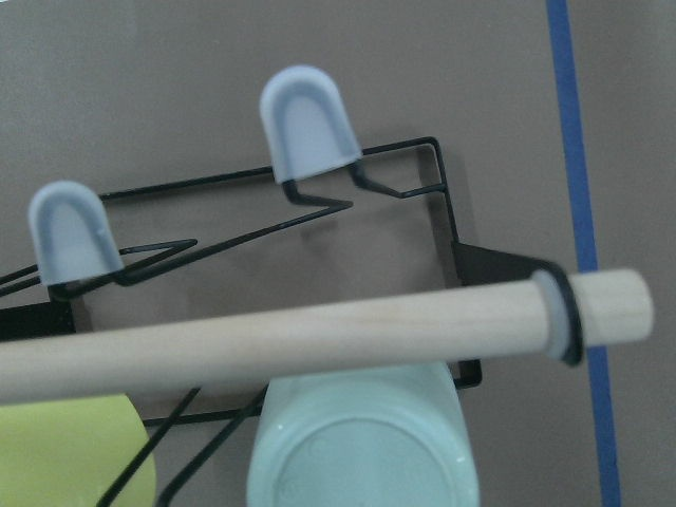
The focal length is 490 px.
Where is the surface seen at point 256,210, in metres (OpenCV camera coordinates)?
(-0.046, -0.025, 0.276)

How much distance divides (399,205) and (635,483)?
195 mm

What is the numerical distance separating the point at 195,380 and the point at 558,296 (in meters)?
0.07

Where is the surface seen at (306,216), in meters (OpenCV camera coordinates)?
(-0.017, -0.022, 0.270)

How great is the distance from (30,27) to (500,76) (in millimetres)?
273

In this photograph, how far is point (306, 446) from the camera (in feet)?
0.37

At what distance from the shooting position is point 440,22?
0.862 feet

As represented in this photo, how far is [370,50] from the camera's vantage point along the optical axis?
0.877 ft

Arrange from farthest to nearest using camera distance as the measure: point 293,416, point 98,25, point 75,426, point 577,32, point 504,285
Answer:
point 98,25
point 577,32
point 75,426
point 293,416
point 504,285

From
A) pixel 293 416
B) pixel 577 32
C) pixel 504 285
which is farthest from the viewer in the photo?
pixel 577 32

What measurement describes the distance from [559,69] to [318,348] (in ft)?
0.77

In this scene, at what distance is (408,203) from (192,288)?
0.13m

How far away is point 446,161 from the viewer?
0.871ft

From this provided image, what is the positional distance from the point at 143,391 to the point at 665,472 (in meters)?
0.28

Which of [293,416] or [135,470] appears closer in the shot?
[293,416]

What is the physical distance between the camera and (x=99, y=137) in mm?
286

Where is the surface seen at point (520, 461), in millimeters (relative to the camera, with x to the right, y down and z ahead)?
(99, 112, 267)

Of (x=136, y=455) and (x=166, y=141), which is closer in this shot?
(x=136, y=455)

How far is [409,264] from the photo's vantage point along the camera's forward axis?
0.27 metres

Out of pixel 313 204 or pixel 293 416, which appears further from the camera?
pixel 313 204

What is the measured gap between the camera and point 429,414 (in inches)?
4.50

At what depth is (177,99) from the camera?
28.0 centimetres

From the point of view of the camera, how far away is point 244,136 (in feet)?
0.91
